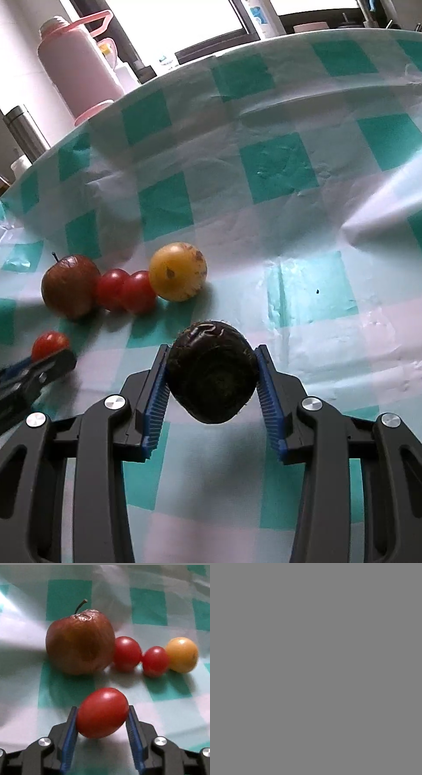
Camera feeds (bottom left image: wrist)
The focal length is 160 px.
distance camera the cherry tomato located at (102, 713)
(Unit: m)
~0.098 metres
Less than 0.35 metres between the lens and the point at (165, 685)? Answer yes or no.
yes
